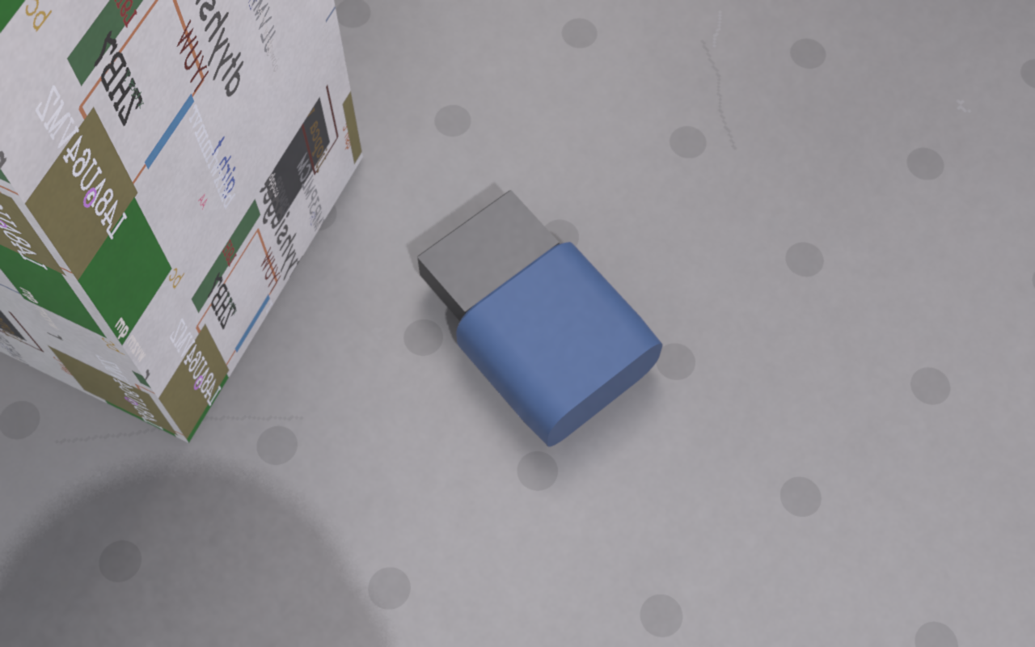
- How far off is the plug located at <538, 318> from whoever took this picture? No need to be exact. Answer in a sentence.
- Its depth is about 232 mm.
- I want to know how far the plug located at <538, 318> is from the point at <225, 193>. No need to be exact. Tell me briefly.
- About 58 mm, straight-line.
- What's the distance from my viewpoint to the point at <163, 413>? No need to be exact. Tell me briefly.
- Roughly 225 mm.
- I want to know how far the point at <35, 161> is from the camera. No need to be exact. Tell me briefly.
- Approximately 154 mm.
